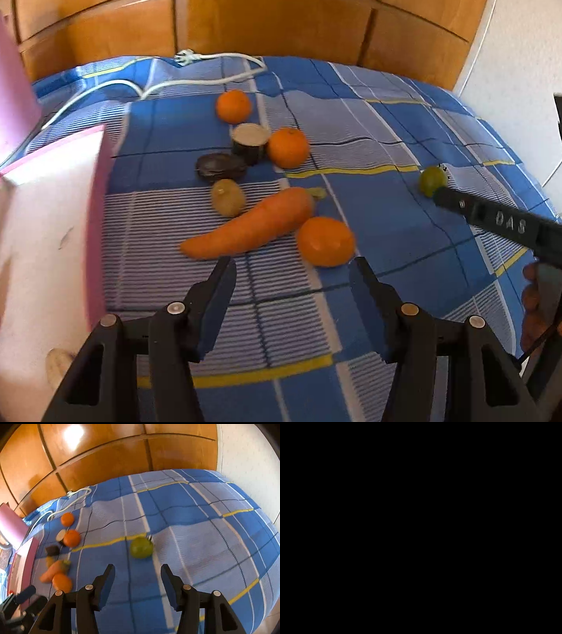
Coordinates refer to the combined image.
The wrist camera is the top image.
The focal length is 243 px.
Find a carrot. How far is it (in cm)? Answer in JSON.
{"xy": [251, 226], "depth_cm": 15.3}
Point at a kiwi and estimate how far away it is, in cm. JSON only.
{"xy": [228, 197], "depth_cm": 16.8}
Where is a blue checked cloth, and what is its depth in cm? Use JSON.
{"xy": [373, 143], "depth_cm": 27.0}
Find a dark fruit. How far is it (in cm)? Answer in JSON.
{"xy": [221, 166], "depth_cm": 17.8}
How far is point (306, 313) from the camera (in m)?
0.136
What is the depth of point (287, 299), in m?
0.142
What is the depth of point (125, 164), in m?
0.193
